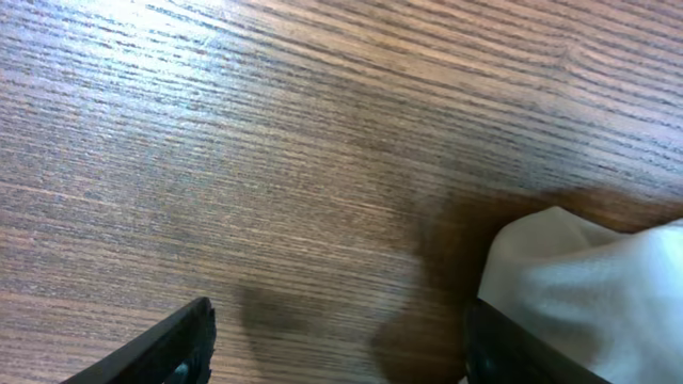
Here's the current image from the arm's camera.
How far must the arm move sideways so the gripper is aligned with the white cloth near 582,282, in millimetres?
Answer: 82 millimetres to the right
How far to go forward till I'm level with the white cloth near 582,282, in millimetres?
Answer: about 20 millimetres
